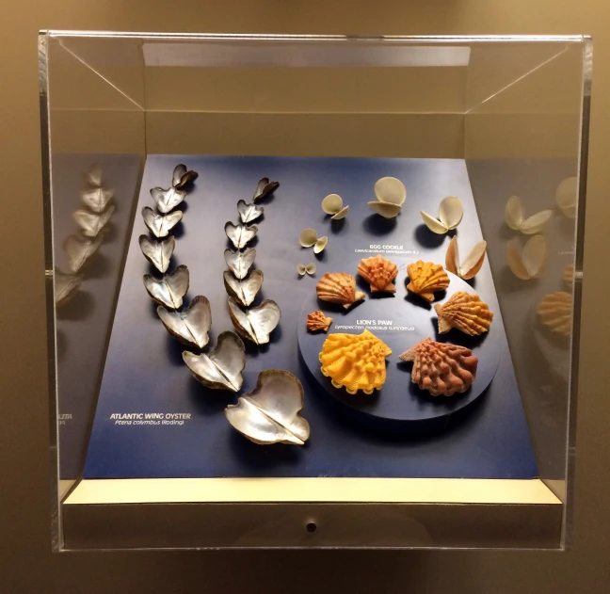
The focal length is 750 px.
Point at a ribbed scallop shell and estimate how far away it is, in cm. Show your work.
Pixel: (441, 367)
Edges: (400, 356), (475, 376)
Apparent size = sqrt((475 - 400)^2 + (376 - 356)^2) = 78 px
Real size: about 11.2 cm
Depth = focal length * real size / apparent size = 750 * 11.2 / 78 = 107.7 cm
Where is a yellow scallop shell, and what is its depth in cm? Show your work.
Pixel: (355, 361)
Edges: (320, 353), (385, 369)
Apparent size = sqrt((385 - 320)^2 + (369 - 353)^2) = 67 px
Real size: about 9.6 cm
Depth = focal length * real size / apparent size = 750 * 9.6 / 67 = 107.5 cm
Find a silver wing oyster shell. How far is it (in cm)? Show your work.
Pixel: (271, 410)
Edges: (234, 428), (302, 393)
Apparent size = sqrt((302 - 234)^2 + (428 - 393)^2) = 76 px
Real size: about 10.8 cm
Depth = focal length * real size / apparent size = 750 * 10.8 / 76 = 106.6 cm
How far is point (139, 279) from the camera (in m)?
1.251
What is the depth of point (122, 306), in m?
1.211
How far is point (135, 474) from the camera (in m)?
1.014
